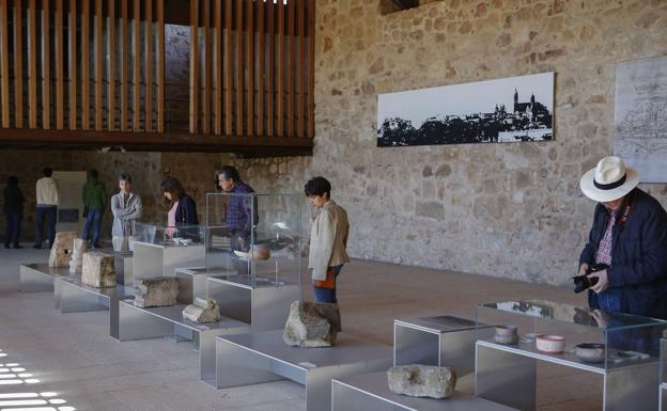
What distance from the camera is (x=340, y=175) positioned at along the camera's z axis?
507 inches

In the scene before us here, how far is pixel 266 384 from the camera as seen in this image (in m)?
4.94

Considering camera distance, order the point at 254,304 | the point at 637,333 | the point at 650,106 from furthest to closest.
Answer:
1. the point at 650,106
2. the point at 254,304
3. the point at 637,333

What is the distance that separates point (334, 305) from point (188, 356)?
1340 mm

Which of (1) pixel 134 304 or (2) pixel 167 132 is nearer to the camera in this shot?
(1) pixel 134 304

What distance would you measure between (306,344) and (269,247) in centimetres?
93

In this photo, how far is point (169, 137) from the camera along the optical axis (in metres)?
11.9

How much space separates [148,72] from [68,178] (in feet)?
17.1

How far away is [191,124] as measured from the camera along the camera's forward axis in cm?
1205

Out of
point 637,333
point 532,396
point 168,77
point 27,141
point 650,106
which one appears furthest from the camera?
point 168,77

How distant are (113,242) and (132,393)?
3.60 m

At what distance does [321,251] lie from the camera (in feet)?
19.1

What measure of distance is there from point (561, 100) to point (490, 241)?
2.04 meters

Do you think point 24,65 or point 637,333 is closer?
point 637,333

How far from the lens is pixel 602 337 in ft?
10.9

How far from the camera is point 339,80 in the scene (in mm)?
12828

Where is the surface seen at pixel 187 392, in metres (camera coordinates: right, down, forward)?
(-0.89, 1.14, 4.73)

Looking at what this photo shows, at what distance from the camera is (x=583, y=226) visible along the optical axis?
29.1 ft

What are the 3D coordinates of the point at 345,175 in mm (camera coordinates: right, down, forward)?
(201, -490, 12758)

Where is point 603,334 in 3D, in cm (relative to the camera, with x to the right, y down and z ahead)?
(113, 54, 328)

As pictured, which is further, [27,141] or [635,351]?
[27,141]

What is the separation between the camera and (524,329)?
12.3ft

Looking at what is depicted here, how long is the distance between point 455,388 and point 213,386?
1624 millimetres
